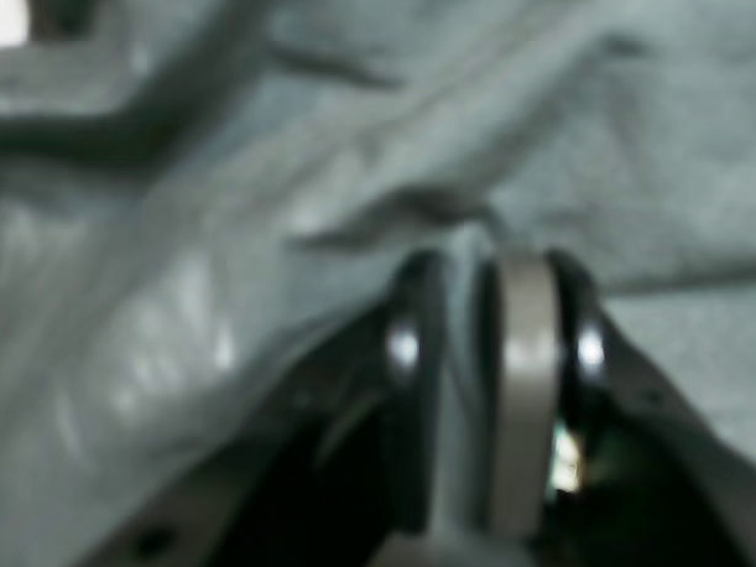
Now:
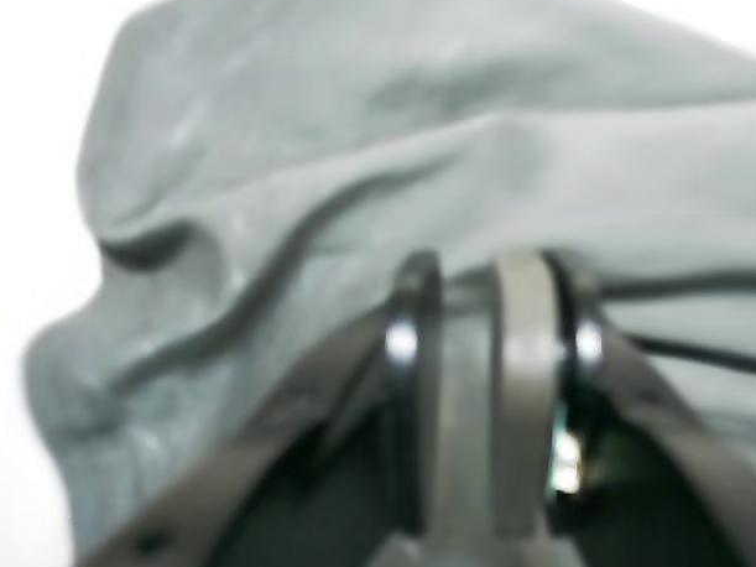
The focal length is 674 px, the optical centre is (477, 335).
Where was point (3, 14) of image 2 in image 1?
out of view
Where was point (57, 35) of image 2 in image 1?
out of view
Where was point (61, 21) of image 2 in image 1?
out of view
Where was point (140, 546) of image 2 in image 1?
on the gripper
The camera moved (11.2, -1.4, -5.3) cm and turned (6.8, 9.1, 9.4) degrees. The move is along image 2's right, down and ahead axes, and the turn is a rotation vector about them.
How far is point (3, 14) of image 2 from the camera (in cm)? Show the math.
Match in image 1: out of view, so can't triangulate
Estimated depth ~ 16.2 cm
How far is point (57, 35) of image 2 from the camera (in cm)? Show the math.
Match in image 1: out of view, so can't triangulate
Estimated depth ~ 16.2 cm
